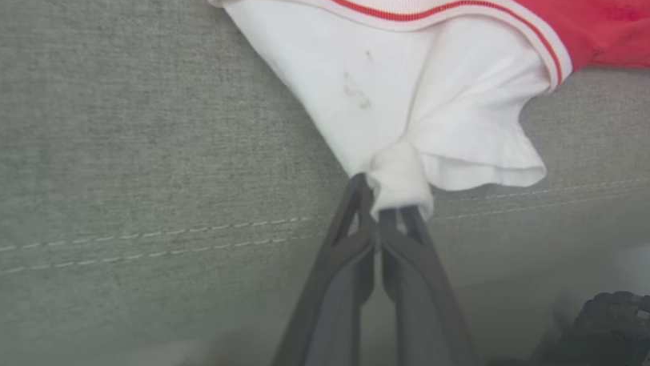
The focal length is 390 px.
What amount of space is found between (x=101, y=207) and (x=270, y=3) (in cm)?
8.4

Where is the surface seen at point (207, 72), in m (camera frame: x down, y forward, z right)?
(-0.039, 0.142, -0.040)

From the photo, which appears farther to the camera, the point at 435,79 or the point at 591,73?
the point at 591,73

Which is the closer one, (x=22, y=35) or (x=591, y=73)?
(x=22, y=35)

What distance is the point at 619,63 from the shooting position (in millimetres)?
182

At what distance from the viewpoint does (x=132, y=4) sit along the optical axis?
5.44 inches

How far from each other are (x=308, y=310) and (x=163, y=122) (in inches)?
3.74

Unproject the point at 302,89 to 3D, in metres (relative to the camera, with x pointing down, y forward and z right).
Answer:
(-0.031, 0.130, -0.007)

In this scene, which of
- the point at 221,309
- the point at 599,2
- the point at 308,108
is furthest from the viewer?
the point at 599,2

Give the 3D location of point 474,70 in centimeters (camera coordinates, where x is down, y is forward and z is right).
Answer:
(-4.3, 13.8, 5.6)

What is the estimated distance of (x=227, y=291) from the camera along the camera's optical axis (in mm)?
149

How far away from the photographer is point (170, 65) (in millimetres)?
140

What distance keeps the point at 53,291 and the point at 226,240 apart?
0.170ft

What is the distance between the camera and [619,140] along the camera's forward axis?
0.186 meters

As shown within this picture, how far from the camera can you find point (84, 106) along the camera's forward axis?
0.134m

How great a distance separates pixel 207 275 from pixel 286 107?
6.5cm

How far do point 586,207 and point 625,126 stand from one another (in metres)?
0.054

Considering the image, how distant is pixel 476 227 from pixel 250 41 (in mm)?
116

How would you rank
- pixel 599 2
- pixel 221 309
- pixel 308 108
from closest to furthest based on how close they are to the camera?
1. pixel 308 108
2. pixel 221 309
3. pixel 599 2

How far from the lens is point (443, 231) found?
159 mm

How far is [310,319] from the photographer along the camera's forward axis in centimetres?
6.8

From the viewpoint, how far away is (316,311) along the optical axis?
69 mm
